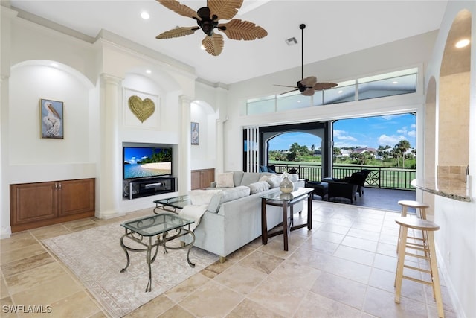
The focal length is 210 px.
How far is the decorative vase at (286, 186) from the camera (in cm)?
328.8
